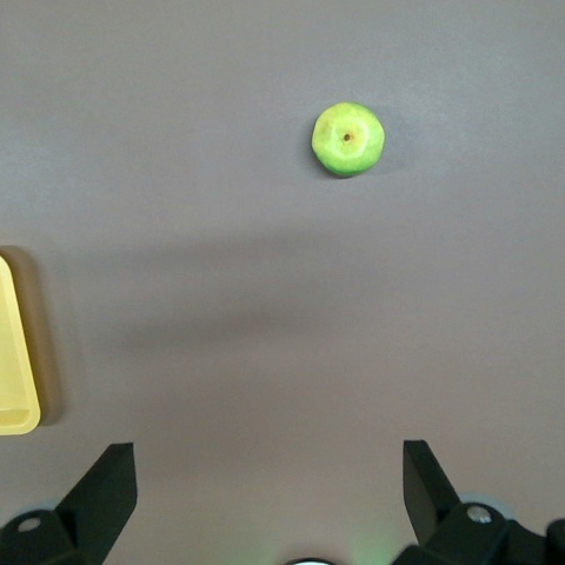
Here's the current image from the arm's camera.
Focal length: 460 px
How far do I need to slide sideways to line up with the apple? Answer in centimetres. -> right: 6.6
Looking down the gripper's axis, how far ahead of the tips is the apple? Answer in centimetres. Leave out the unit. -> 34.7
